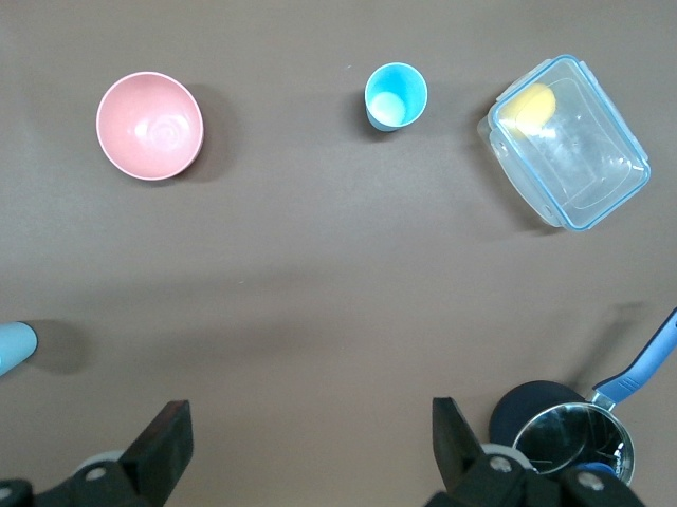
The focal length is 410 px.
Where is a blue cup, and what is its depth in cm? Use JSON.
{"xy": [396, 90], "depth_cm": 55.3}
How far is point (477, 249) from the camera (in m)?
0.594
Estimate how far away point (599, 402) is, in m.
0.558
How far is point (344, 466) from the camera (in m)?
0.626
